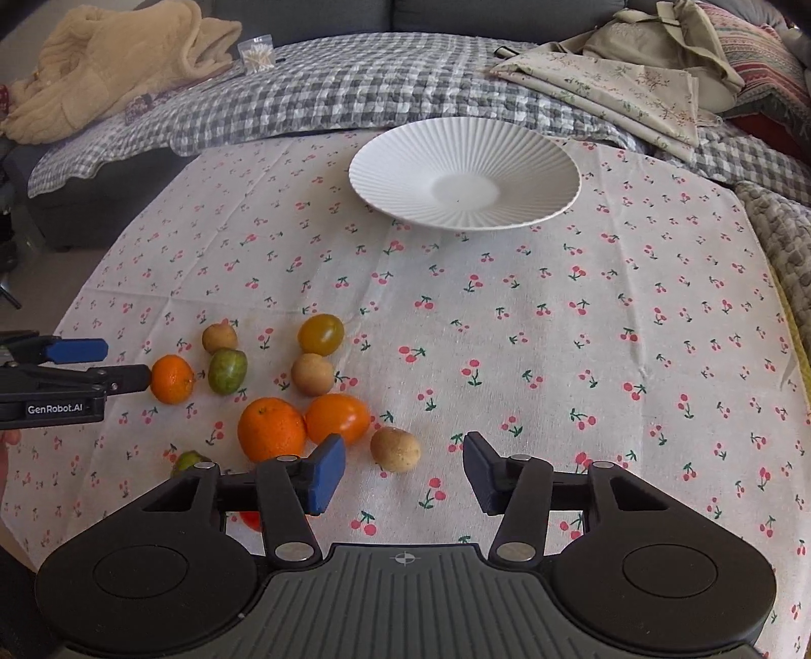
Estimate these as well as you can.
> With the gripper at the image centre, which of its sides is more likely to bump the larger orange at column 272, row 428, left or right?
left
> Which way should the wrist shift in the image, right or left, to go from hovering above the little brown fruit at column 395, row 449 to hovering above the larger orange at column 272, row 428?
left
